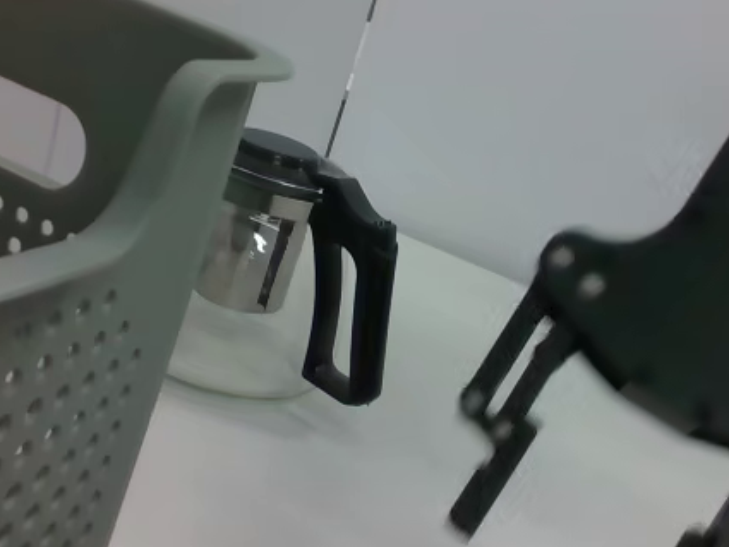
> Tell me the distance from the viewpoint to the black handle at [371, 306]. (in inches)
Roughly 19.2 inches.
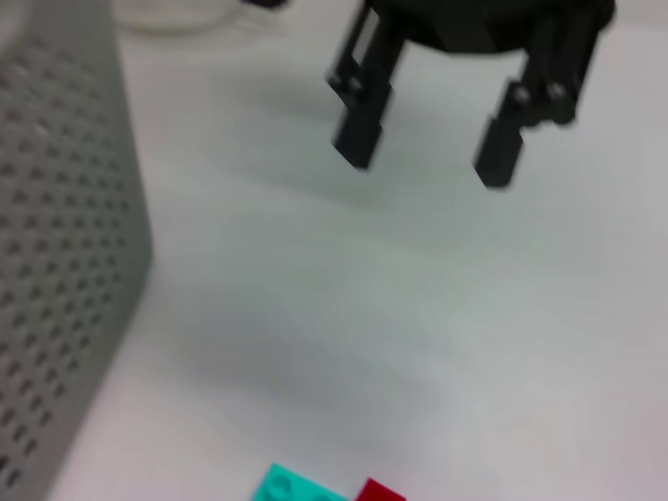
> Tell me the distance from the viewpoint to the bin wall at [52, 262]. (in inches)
Roughly 7.8 inches.
